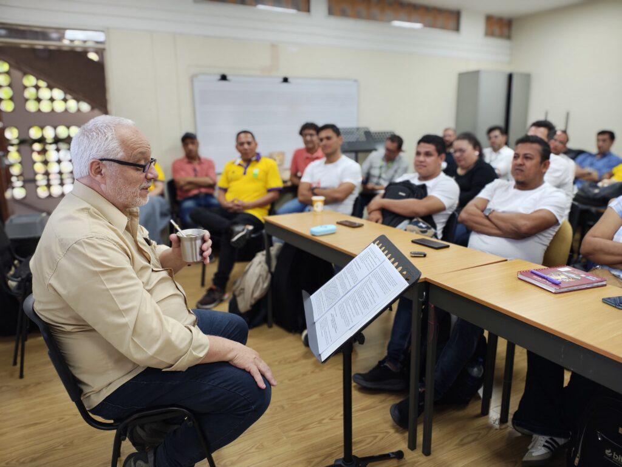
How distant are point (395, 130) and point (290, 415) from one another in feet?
16.5

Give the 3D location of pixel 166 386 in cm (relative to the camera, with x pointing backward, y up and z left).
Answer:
(-125, -43, 41)

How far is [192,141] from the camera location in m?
4.54

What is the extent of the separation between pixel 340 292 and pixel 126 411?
71 centimetres

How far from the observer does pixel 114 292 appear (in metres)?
1.11

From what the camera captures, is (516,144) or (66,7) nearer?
(516,144)

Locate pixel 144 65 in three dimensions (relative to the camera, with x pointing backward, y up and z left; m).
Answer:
(-4.63, 1.76, 1.74)

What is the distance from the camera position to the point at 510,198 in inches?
97.3

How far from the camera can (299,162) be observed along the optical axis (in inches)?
189

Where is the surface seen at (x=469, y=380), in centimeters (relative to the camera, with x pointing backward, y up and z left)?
(-201, -67, -72)

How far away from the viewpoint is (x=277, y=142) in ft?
17.8

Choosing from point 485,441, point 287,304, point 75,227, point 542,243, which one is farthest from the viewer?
point 287,304

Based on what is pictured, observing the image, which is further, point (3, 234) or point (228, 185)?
point (228, 185)

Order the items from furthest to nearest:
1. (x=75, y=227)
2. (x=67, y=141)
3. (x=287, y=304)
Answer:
(x=67, y=141) → (x=287, y=304) → (x=75, y=227)

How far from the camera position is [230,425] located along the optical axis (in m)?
1.32

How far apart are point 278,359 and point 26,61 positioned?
13.7ft

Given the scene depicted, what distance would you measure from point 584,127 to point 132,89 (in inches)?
238

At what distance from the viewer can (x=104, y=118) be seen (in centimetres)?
128

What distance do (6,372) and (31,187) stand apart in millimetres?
3131

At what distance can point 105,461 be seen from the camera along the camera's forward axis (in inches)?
68.4

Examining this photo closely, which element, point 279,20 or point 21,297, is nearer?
point 21,297

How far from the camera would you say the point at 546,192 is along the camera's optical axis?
234 cm

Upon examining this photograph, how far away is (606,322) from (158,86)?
4.66 metres
